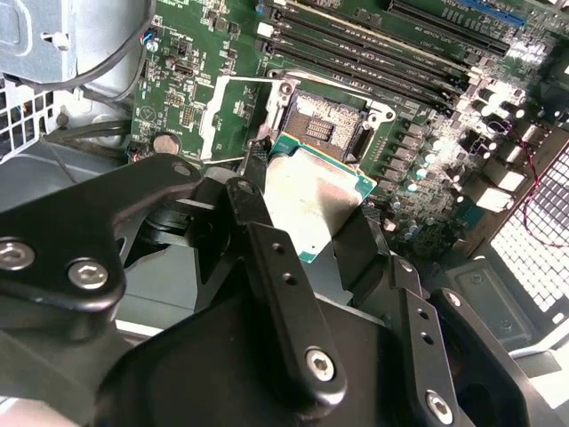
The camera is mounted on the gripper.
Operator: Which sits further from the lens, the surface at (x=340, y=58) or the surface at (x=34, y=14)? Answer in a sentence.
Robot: Comparing the surface at (x=340, y=58) and the surface at (x=34, y=14), the more distant object is the surface at (x=340, y=58).
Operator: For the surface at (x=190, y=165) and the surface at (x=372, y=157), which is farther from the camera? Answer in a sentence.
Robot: Between the surface at (x=190, y=165) and the surface at (x=372, y=157), the more distant from the lens is the surface at (x=372, y=157).
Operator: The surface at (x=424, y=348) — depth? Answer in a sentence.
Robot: The distance from the camera to the surface at (x=424, y=348) comes out to 82 mm.
